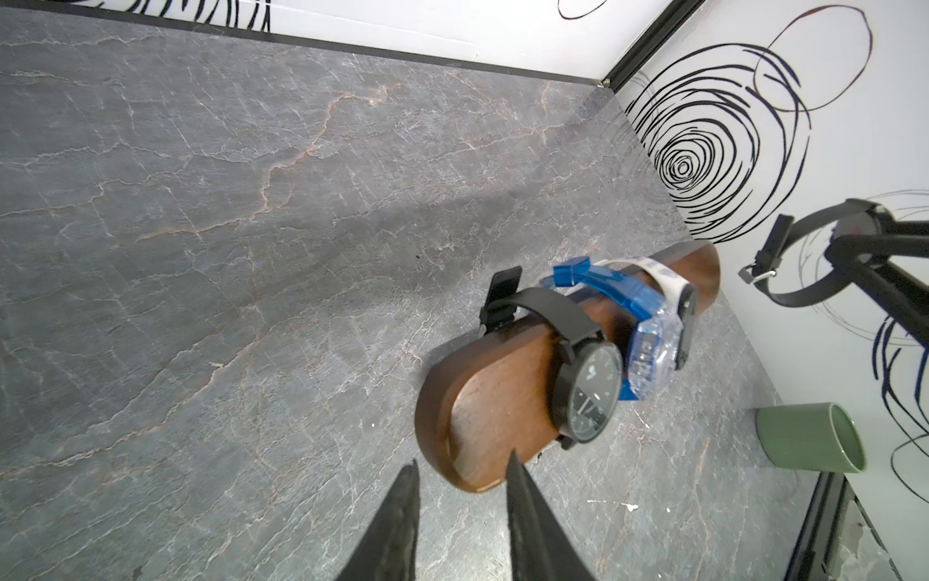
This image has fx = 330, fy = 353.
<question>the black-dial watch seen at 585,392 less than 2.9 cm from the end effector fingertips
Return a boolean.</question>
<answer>false</answer>
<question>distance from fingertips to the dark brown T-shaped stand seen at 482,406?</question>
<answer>2.2 cm</answer>
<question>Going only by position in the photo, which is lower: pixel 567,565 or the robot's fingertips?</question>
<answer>pixel 567,565</answer>
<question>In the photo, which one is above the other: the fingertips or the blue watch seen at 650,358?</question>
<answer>the blue watch seen at 650,358</answer>
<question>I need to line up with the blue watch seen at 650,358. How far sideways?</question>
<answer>right by 8.2 cm</answer>
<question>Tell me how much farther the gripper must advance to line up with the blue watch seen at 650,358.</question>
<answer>5.2 cm</answer>
